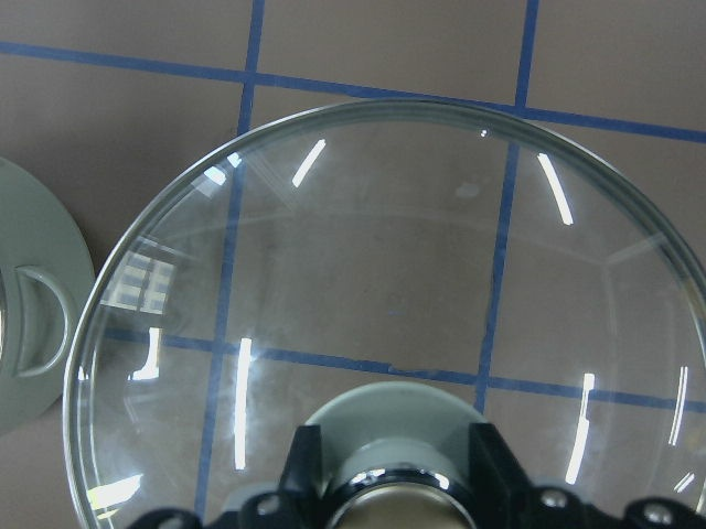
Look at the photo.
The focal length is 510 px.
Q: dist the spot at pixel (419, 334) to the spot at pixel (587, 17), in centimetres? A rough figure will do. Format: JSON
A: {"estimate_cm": 31}
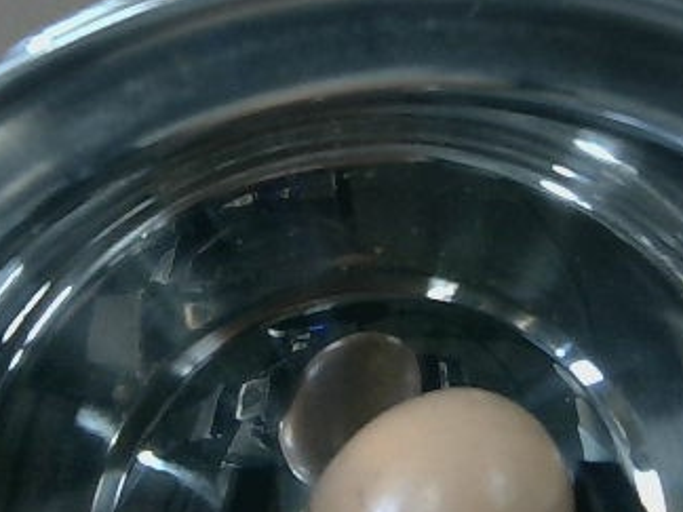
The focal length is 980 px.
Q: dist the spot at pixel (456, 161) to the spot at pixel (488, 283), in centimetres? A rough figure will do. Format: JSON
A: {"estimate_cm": 4}
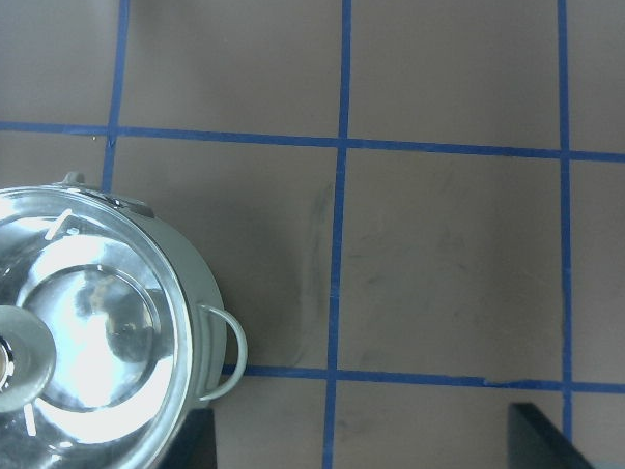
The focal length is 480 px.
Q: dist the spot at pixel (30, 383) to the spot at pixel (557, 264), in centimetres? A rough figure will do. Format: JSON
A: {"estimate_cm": 47}
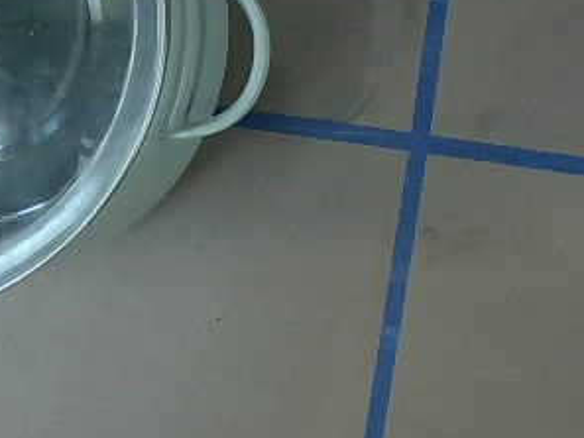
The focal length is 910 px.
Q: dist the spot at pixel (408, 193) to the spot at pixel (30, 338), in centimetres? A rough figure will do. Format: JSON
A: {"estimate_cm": 22}
